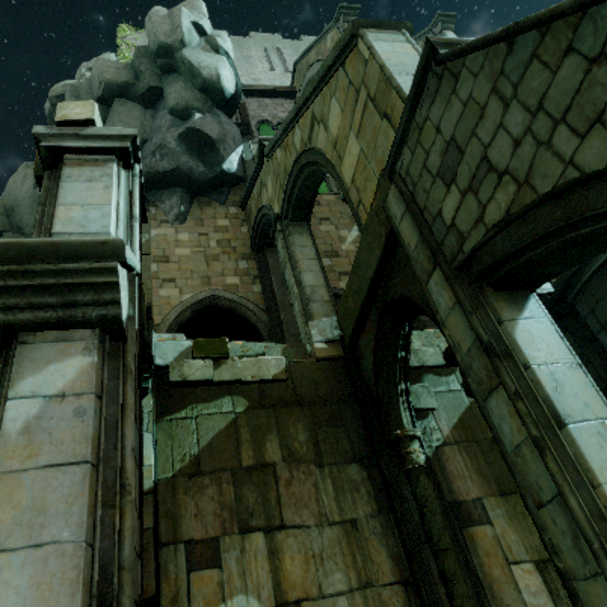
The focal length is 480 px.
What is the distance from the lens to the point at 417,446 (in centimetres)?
697

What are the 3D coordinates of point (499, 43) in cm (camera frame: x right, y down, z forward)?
(164, -218, 434)

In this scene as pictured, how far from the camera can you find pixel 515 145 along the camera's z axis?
416cm

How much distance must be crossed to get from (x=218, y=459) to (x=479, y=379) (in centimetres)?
399

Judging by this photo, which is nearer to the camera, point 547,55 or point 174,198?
point 547,55

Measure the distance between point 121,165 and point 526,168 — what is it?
3.65 m

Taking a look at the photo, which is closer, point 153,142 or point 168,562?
point 168,562

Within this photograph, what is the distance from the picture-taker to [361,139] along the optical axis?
736 centimetres

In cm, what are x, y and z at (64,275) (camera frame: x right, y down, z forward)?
(-146, -17, 290)

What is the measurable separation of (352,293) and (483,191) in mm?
3496

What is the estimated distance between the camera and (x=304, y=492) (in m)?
6.73

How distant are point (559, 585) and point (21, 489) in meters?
7.03

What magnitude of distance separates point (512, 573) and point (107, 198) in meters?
6.84

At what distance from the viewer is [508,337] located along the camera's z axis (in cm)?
444

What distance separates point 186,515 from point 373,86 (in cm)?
634

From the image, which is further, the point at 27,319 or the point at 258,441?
the point at 258,441

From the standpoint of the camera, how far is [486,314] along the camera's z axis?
467 centimetres

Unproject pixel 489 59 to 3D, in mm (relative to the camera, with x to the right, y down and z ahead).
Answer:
(1615, -2110, 4473)

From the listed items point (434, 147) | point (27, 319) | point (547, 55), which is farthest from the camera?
point (434, 147)

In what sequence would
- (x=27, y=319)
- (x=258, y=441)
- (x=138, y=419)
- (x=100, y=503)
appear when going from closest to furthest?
(x=100, y=503) < (x=27, y=319) < (x=138, y=419) < (x=258, y=441)

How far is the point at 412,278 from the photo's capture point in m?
6.14

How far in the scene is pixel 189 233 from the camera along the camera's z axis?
1806cm

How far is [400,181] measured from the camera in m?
6.08
